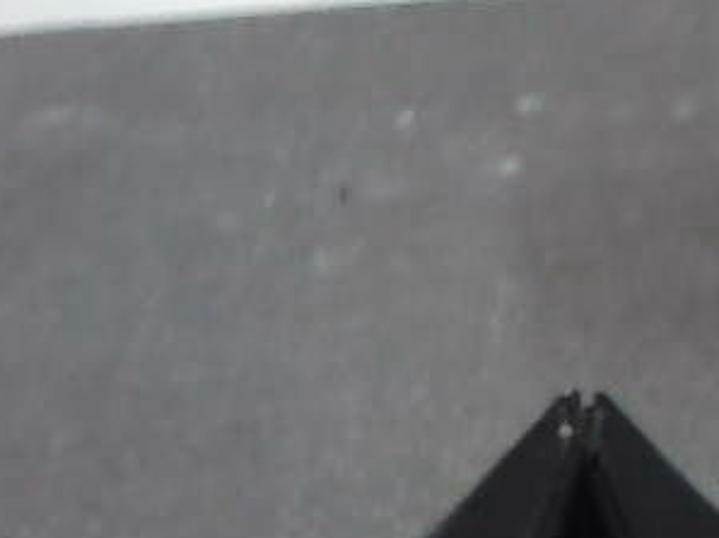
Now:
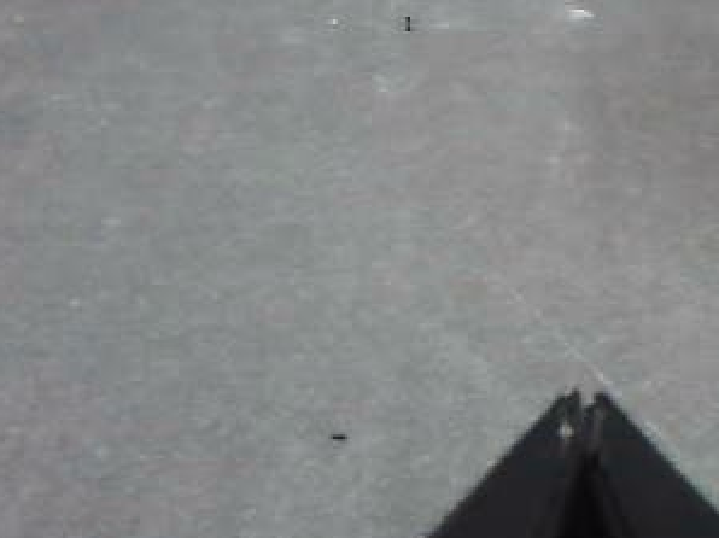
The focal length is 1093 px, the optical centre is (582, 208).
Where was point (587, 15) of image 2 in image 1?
[517, 167]
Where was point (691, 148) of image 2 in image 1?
[627, 294]
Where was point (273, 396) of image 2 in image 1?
out of view
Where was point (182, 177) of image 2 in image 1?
[126, 383]
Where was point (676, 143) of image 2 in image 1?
[613, 291]
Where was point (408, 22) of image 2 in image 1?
[343, 194]
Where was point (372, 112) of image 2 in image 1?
[313, 292]
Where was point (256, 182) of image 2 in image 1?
[202, 379]
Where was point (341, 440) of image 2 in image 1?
out of view
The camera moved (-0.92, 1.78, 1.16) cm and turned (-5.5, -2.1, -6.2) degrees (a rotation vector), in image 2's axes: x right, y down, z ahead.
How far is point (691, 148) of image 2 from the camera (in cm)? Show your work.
In image 1: (627, 294)
Lens distortion: small
Without the rotation = (627, 294) rotated by (5.5, 2.1, 6.2) degrees = (663, 196)
Disparity in y = 196 - 148 = 48 px
Pixels from centre = 196 - 208 = -12 px
Depth = (focal length · move down - pixels from centre · move ahead) / disparity = (1093 · 1.78 - (-12) · 1.16) / 48 = (1945.54 - (-13.92)) / 48 = 1959.46 / 48 = 40.8 cm
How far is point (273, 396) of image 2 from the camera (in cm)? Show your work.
In image 1: out of view, so can't triangulate
Depth ≈ 29.0 cm
